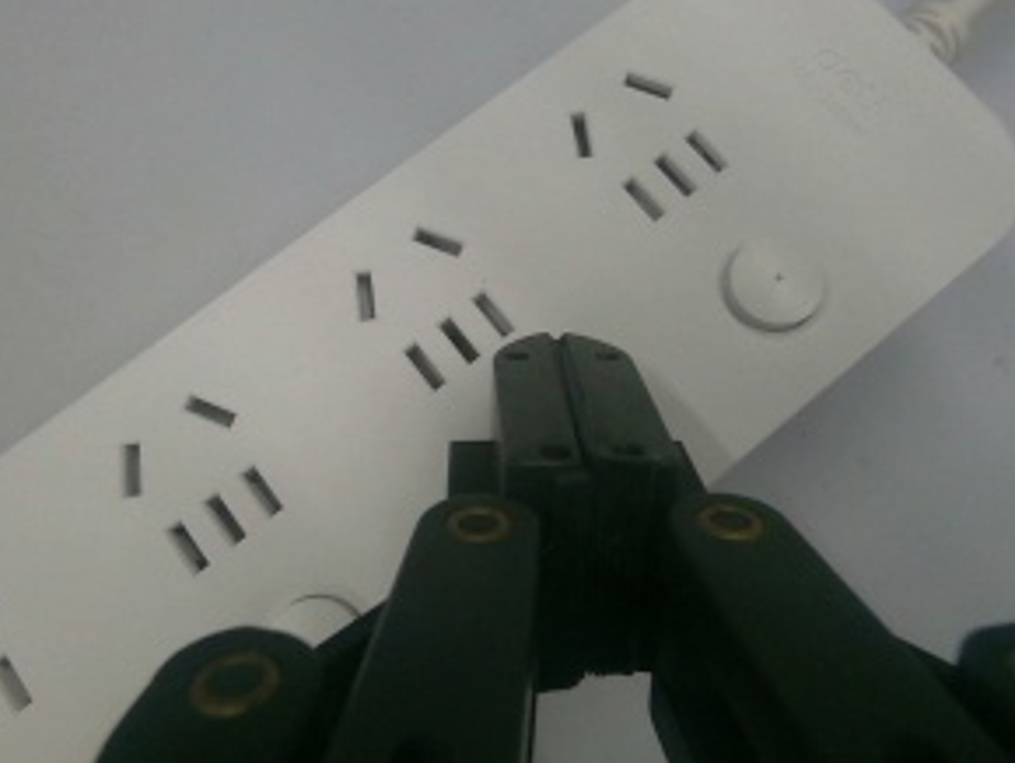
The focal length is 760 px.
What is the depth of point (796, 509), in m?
0.14
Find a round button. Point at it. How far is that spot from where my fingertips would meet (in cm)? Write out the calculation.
Where the fingertips would meet: pixel (531, 397), depth ≈ 11.2 cm
Round button: pixel (775, 274), depth ≈ 11.2 cm
Forward = object depth - fingertip depth = 11.2 - 11.2 = 0.0 cm
Right of the fingertips ≈ 3.6 cm
Down from the fingertips ≈ -1.8 cm
Distance = √(forward² + right² + down²) = √(0.0² + 3.6² + (-1.8)²) = 4.0 cm
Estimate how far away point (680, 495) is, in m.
0.08
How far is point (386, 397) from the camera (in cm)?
11.2
